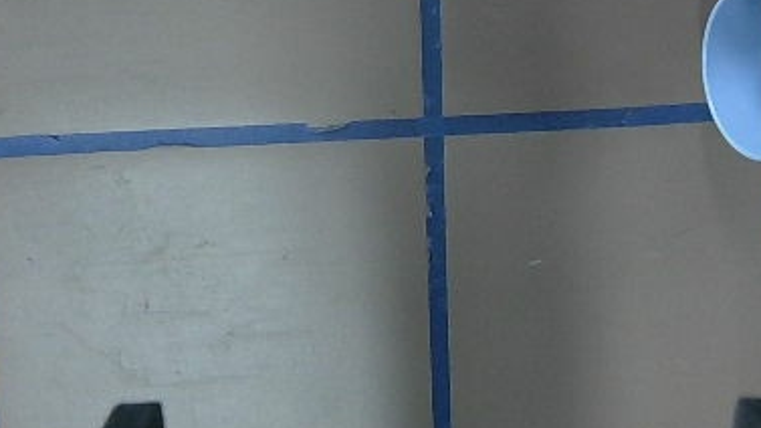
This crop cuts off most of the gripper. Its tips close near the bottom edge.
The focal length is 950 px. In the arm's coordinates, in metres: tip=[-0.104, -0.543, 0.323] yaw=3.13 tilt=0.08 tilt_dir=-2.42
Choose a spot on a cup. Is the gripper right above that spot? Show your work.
Cup: pixel (745, 65)
Where the gripper would land: (378, 172)
Offset right in the image ≈ 0.174 m
Offset up in the image ≈ 0.052 m
Image right, in the arm's axes = (cos(yaw), sin(yaw)) = (cos(3.13), sin(3.13)) = (-1.000, 0.012)
Image up, in the arm's axes = (-sin(yaw), cos(yaw)) = (-0.012, -1.000)
Move = offset right * image right + offset up * image up = 0.174 * (-1.000, 0.012) + 0.052 * (-0.012, -1.000) = (-0.175, -0.050) m
New position = tip + move = (-0.104, -0.543) + (-0.175, -0.050) = (-0.279, -0.593) m
Length of the move = sqrt((-0.175)^2 + (-0.050)^2) = 0.182 m
Lined up (within 0.02 m)? 0.182 >= 0.02, so no
